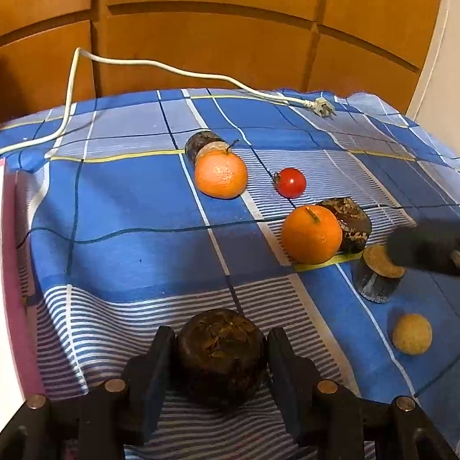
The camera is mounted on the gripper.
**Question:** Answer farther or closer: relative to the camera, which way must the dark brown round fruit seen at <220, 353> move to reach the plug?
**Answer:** Farther

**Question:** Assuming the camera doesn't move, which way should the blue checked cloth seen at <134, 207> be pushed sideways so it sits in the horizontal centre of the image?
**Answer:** Right

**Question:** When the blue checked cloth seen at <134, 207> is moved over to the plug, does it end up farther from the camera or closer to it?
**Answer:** Farther

